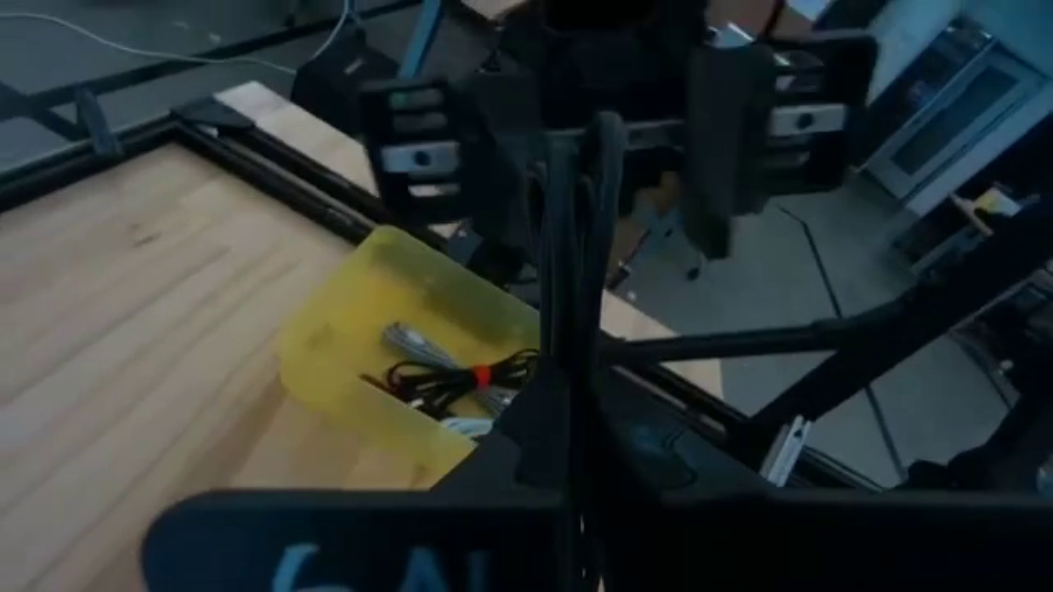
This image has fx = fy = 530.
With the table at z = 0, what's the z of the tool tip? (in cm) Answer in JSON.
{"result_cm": 33}
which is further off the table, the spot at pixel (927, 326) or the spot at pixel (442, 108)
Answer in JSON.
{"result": "spot at pixel (442, 108)"}
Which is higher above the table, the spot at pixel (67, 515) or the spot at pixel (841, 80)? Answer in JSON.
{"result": "spot at pixel (841, 80)"}
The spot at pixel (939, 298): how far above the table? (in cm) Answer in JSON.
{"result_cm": 28}
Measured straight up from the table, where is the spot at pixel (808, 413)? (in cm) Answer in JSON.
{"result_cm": 11}
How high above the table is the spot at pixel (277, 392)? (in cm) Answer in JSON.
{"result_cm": 0}
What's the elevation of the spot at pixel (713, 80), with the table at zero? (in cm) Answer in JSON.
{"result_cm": 37}
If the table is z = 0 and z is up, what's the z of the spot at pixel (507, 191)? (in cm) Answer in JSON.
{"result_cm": 30}
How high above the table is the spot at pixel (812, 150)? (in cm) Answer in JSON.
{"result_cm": 36}
